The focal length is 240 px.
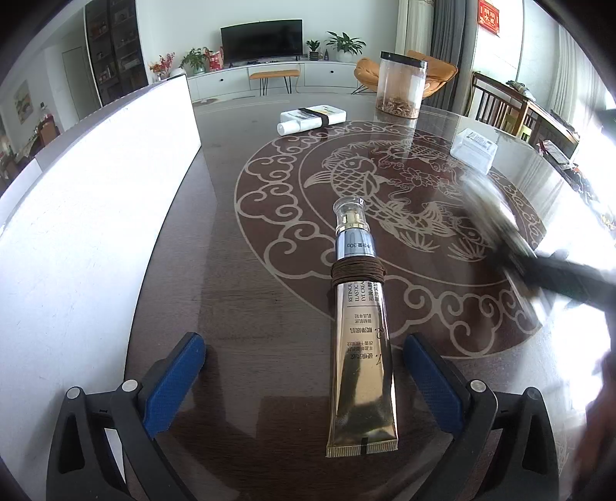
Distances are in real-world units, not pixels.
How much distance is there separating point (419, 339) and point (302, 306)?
0.209 ft

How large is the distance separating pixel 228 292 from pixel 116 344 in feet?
0.251

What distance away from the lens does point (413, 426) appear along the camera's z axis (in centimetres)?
8.8

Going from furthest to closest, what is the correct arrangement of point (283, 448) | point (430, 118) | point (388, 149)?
1. point (430, 118)
2. point (388, 149)
3. point (283, 448)

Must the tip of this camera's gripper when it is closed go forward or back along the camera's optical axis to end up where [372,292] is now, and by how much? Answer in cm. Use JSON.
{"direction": "back", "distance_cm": 2.0}

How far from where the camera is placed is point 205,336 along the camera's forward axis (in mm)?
118

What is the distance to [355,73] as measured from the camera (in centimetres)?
144.7

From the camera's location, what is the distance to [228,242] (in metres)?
0.156

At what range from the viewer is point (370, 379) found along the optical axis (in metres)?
0.089

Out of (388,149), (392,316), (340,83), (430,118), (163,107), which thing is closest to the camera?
(392,316)

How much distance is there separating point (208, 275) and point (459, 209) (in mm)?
216

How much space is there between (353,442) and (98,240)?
0.511 feet

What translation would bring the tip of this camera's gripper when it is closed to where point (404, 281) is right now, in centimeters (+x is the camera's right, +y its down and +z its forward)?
(6.3, -2.6, 0.6)

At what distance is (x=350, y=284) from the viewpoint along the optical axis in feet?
0.373

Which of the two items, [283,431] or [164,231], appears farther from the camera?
[164,231]

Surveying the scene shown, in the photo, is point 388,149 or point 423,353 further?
point 388,149

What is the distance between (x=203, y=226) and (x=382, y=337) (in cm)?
14.3

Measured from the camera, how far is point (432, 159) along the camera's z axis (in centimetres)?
23.6

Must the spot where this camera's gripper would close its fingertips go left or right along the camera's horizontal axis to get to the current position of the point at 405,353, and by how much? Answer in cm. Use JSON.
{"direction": "right", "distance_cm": 5.2}

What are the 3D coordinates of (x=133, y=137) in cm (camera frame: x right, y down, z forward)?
(-11.5, -8.8, 11.3)

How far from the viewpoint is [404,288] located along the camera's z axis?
0.134m

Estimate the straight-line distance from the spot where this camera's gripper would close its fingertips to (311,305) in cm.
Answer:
1.5

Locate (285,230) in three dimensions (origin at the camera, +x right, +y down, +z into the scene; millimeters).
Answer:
(-11, -25, 162)

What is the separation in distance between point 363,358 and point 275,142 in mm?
245

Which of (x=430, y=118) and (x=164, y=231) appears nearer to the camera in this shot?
(x=164, y=231)

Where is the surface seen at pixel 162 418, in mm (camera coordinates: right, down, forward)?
(-49, 53, 60)

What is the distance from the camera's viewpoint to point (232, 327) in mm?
122
